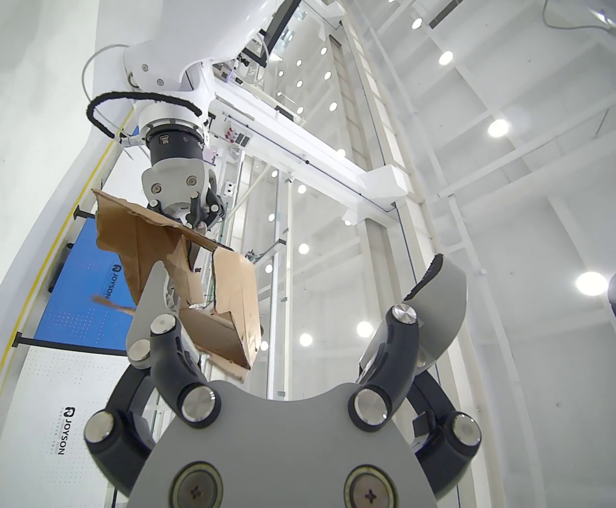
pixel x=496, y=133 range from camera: 3.00 meters
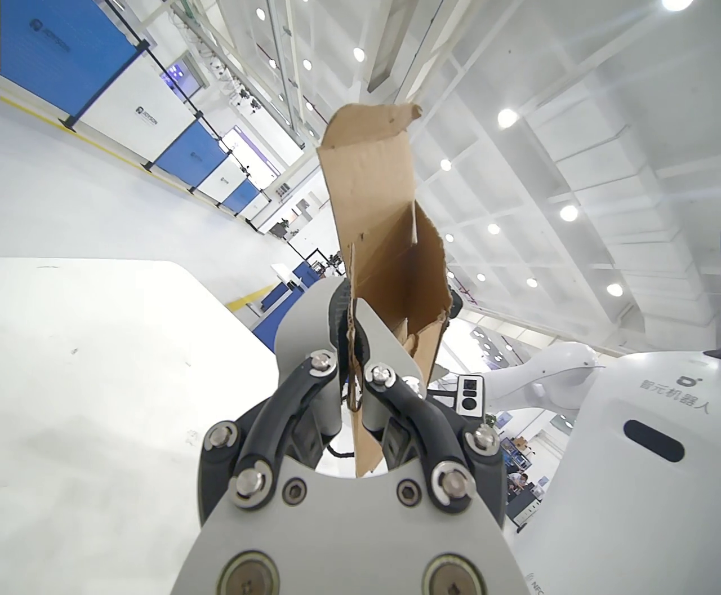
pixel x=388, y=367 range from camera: 0.09 meters
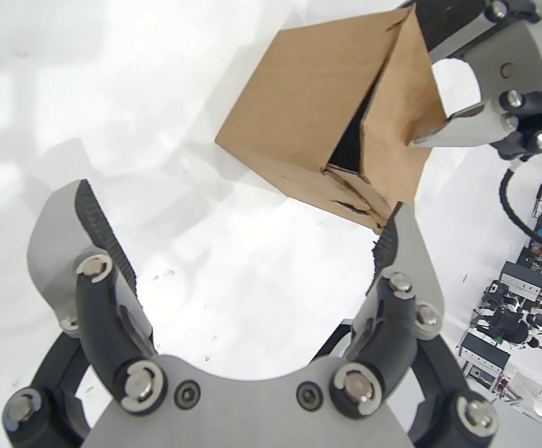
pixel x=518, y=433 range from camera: 0.36 meters
